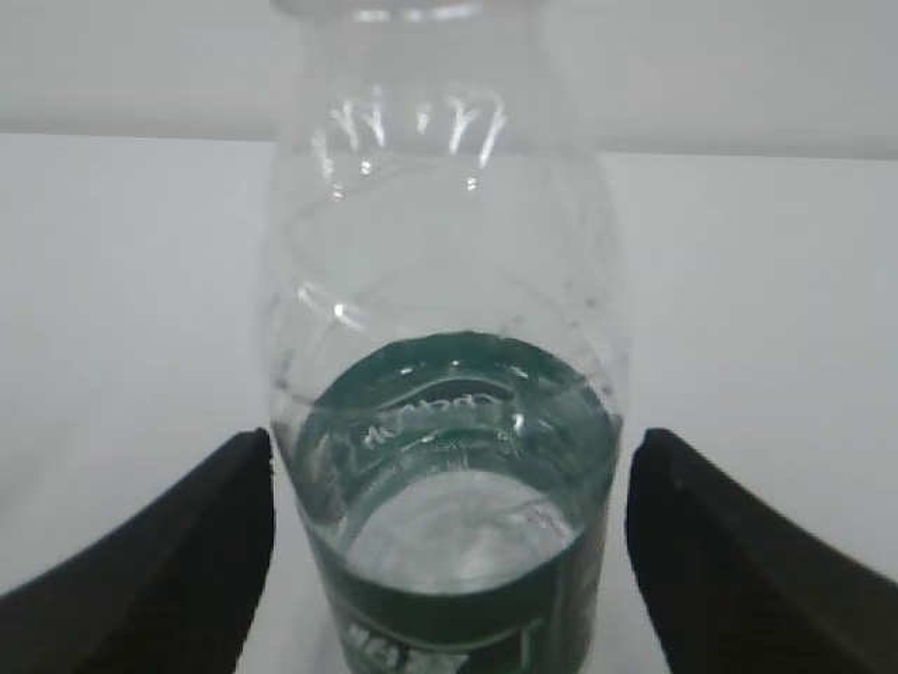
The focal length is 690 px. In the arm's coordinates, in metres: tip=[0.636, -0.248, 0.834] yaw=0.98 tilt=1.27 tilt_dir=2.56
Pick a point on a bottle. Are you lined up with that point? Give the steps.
Bottle: at (431, 162)
Where the gripper would land if lowered vertically: (444, 644)
Gap right in the picture ~ -0.004 m
Gap up in the picture ~ 0.278 m
Picture right, in the arm's axes = (cos(yaw), sin(yaw)) = (cos(0.98), sin(0.98)) = (0.557, 0.830)
Picture up, in the arm's axes = (-sin(yaw), cos(yaw)) = (-0.830, 0.557)
Move = gap right * picture right + gap up * picture up = -0.004 * (0.557, 0.830) + 0.278 * (-0.830, 0.557) = (-0.233, 0.152) m
New position = tip + move = (0.636, -0.248) + (-0.233, 0.152) = (0.403, -0.096) m
Distance to move = sqrt((-0.233)**2 + 0.152**2) = 0.278 m
Lined up (within 0.02 m)? 0.278 >= 0.02, so no
